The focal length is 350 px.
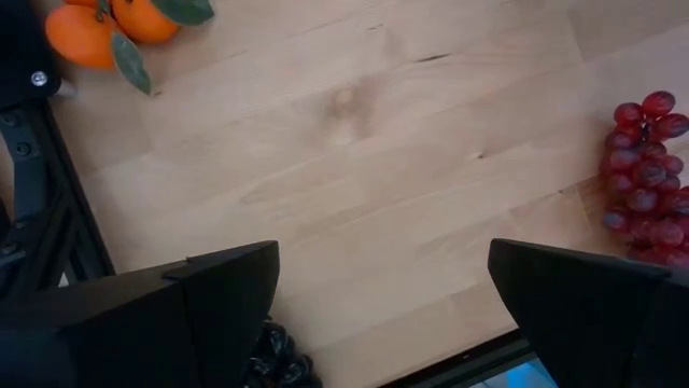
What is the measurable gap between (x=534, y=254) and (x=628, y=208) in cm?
25.2

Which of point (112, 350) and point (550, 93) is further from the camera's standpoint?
point (550, 93)

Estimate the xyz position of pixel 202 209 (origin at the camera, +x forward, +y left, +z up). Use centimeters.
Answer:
(25.1, 10.4, -0.9)

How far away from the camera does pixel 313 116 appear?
262 mm

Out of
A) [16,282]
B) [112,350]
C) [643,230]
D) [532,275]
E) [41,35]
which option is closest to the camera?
[112,350]

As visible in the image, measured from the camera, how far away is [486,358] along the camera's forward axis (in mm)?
268

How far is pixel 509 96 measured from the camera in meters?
0.279

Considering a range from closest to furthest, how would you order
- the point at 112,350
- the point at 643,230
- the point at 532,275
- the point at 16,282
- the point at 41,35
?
the point at 112,350 < the point at 532,275 < the point at 16,282 < the point at 41,35 < the point at 643,230

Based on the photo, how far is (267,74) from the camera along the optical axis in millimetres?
259

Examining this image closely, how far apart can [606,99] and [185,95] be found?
0.336 meters

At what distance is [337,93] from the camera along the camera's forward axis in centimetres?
26.4

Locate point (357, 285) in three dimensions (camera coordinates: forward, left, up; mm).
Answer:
(262, -8, -66)

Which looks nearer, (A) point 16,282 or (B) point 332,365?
(A) point 16,282

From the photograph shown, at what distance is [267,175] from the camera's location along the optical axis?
257 millimetres

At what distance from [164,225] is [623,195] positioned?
13.87 inches

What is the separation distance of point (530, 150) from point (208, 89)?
25.4 cm

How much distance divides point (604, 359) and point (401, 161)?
21.0 centimetres

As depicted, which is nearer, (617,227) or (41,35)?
(41,35)

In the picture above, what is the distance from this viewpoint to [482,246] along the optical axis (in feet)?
0.896

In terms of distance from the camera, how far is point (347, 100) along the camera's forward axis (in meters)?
0.265

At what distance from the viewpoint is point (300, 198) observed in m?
0.259

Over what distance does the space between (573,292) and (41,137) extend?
28.9 centimetres

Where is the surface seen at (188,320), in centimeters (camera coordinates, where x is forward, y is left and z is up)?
(6.2, 2.8, -2.2)
